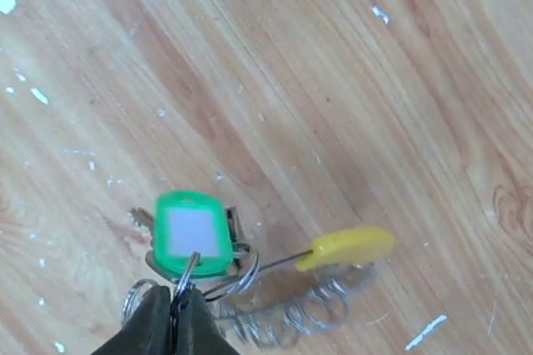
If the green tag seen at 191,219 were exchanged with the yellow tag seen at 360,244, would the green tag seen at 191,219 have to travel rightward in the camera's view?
Yes
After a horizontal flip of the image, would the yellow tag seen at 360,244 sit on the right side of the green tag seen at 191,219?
No
